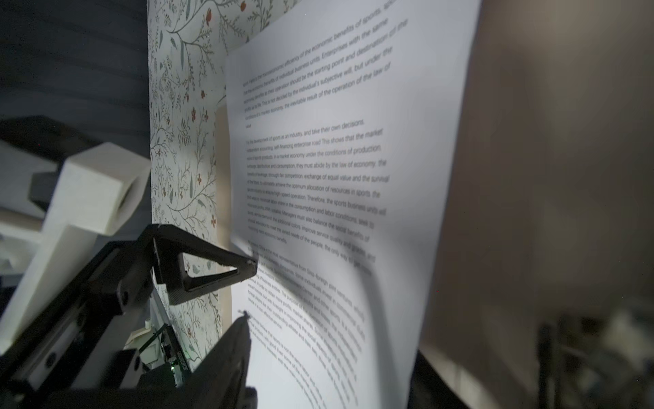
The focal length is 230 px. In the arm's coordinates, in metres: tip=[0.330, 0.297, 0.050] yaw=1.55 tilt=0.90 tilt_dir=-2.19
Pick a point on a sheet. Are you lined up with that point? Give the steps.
Sheet: at (346, 87)
Spot straight below the gripper: (361, 302)
Offset right in the picture ≈ -0.003 m
Offset up in the picture ≈ 0.102 m
Picture right, in the arm's axes = (cos(yaw), sin(yaw)) = (cos(1.55), sin(1.55)) = (0.021, 1.000)
Picture up, in the arm's axes = (-sin(yaw), cos(yaw)) = (-1.000, 0.021)
Move = offset right × picture right + offset up × picture up = -0.003 × (0.021, 1.000) + 0.102 × (-1.000, 0.021) = (-0.102, -0.001) m
Target = tip + move = (0.330, 0.297) + (-0.102, -0.001) = (0.228, 0.296) m
Length of the move = √((-0.102)² + (-0.001)²) = 0.102 m
Lined up (within 0.02 m)? 0.102 ≥ 0.02, so no
